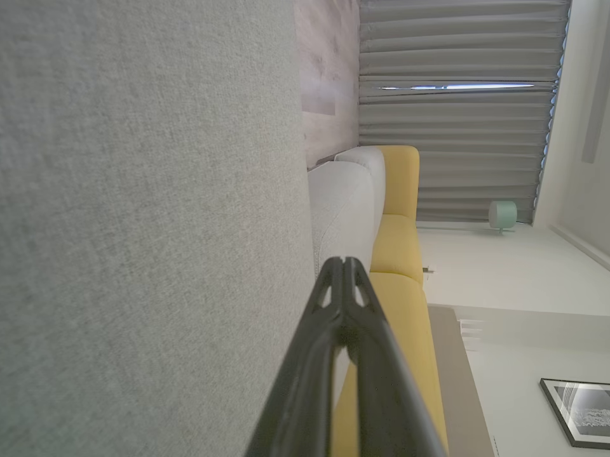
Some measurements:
The surface at (571, 371) sits 5 feet from the camera.
Looking through the camera, the surface at (370, 151) is about 8 feet away.
The picture puts the surface at (399, 141) at a depth of 11 feet.
The estimated depth of the surface at (591, 229) from the camera is 8 feet.
Seen from the camera, the surface at (556, 362) lies at a depth of 5 feet.
From where the picture was taken, the surface at (412, 182) is about 9 feet away.
